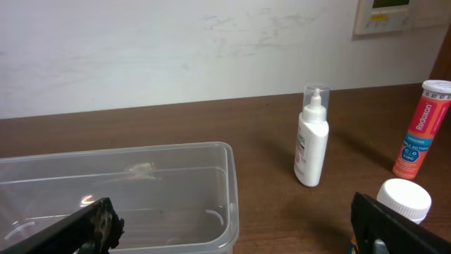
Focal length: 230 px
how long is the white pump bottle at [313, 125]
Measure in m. That's around 0.137 meters.
